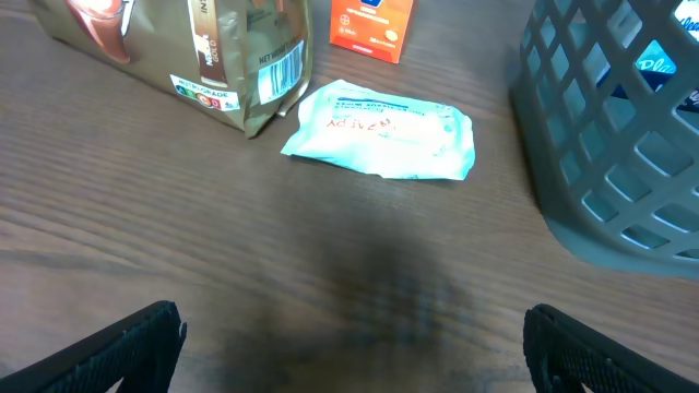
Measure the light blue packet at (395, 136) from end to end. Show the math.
Physical span ≈ 12.6 cm
Edges: (300, 114), (474, 155)
Apparent span = √((474 - 300)² + (155 - 114)²) = 179 px
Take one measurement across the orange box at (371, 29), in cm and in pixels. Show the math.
Physical span ≈ 6.8 cm
Edges: (331, 27), (407, 31)
Apparent span = √((407 - 331)² + (31 - 27)²) = 76 px
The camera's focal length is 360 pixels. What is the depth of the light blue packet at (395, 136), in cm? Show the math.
Depth = focal length · physical span / apparent span = 360 · 12.6 / 179 = 25.3 cm
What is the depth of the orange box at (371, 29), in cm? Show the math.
Depth = focal length · physical span / apparent span = 360 · 6.8 / 76 = 32.2 cm
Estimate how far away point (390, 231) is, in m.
0.226
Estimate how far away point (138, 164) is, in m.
0.233
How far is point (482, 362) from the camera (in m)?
0.187
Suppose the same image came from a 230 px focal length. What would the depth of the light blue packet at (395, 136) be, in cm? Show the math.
Depth = focal length · physical span / apparent span = 230 · 12.6 / 179 = 16.2 cm
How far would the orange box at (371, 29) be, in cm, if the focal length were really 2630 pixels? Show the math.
Depth = focal length · physical span / apparent span = 2630 · 6.8 / 76 = 235.3 cm
